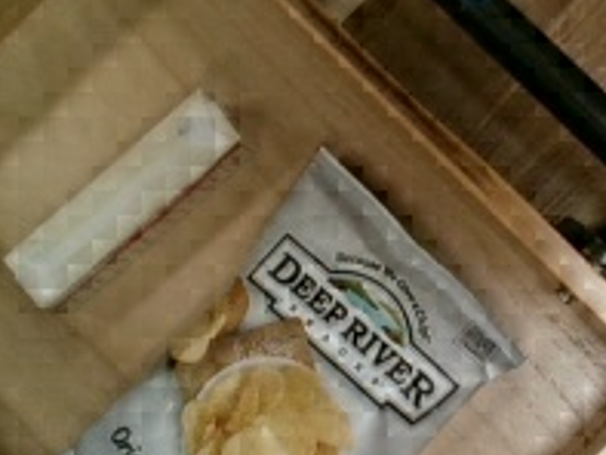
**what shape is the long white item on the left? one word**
rectangular

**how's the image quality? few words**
soft and blocky, low resolution

**Could you work out the distance between the small white packet at <118, 195> and the drawer at <4, 179>? Report lengths in inches.**
Roughly 3.1 in.

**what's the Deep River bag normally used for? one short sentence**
It holds potato chips for snacking.

**Please tell me the depth of the drawer at <4, 179> as seen from the camera. Report lengths in inches.**
19.1 in.

**Given 30 in, is the small white packet at <118, 195> nearer the camera than that?**
Yes

